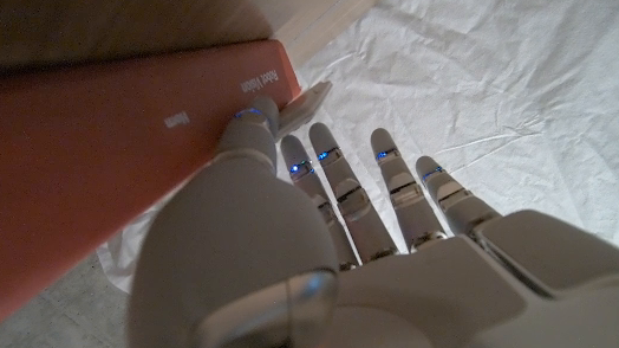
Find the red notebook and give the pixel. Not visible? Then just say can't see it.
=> (84,168)
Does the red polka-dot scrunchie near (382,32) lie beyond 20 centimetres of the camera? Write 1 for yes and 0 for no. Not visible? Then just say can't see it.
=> can't see it
